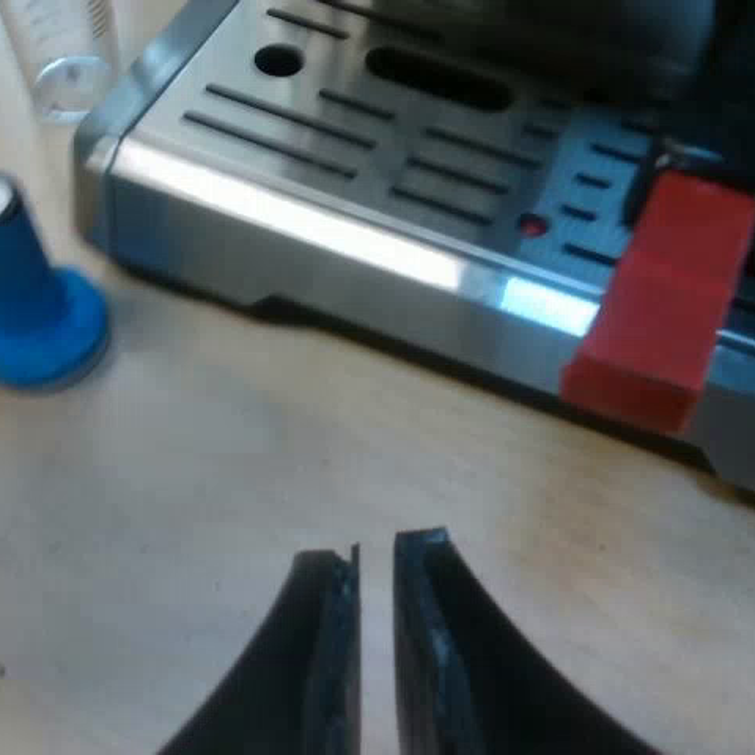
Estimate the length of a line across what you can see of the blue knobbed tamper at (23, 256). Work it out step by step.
Real span ~ 7.2 cm
Edge pixels: (14, 181), (40, 385)
Span in pixels = sqrt((40 - 14)**2 + (385 - 181)**2) = 206 px
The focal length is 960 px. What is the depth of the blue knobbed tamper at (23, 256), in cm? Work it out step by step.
Depth = focal length * real span / span in pixels = 960 * 7.2 / 206 = 33.6 cm
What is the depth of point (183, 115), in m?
0.336
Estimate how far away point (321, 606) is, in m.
0.095
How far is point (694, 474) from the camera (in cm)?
32.9
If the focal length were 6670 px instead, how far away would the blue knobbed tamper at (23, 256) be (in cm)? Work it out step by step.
Depth = focal length * real span / span in pixels = 6670 * 7.2 / 206 = 233.1 cm
